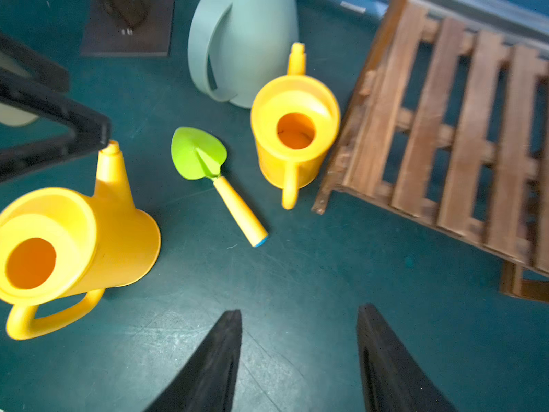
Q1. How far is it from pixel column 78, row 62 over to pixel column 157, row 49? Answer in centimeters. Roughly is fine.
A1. 14

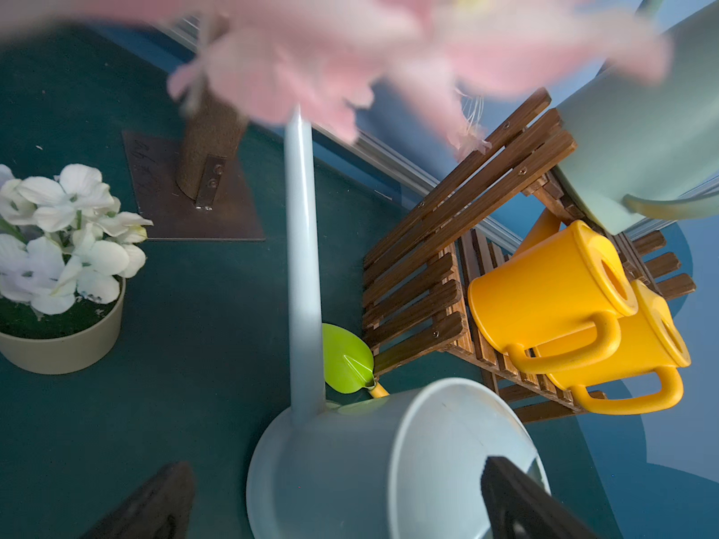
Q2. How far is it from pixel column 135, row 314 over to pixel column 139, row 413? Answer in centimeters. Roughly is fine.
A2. 8

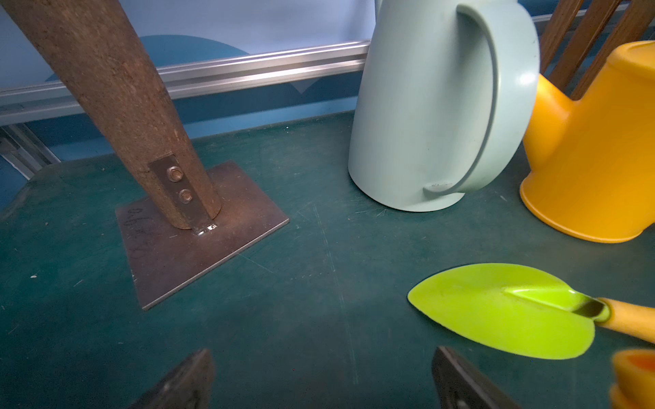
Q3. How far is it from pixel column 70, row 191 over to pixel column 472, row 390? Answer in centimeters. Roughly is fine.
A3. 41

